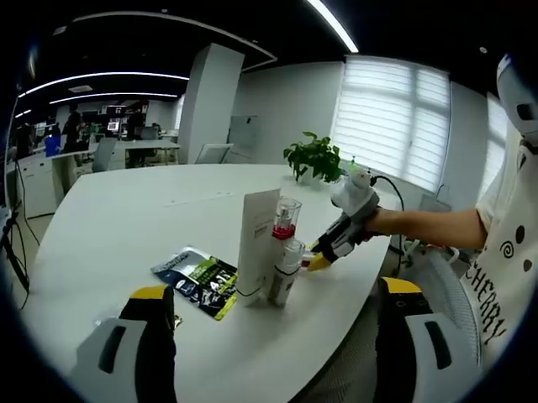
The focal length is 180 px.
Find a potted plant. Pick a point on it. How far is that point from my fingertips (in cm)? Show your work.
Where the fingertips would meet: at (269, 269), depth ≈ 12.4 cm
Potted plant: at (316, 155), depth ≈ 99.0 cm
Forward = object depth - fingertip depth = 99.0 - 12.4 = 86.6 cm
Right of the fingertips ≈ 25.5 cm
Down from the fingertips ≈ -31.5 cm
Total distance = sqrt(forward^2 + right^2 + down^2) = sqrt(86.6^2 + 25.5^2 + (-31.5)^2) = 95.6 cm
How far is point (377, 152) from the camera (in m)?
2.066
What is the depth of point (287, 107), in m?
2.838
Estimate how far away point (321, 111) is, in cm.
247.2
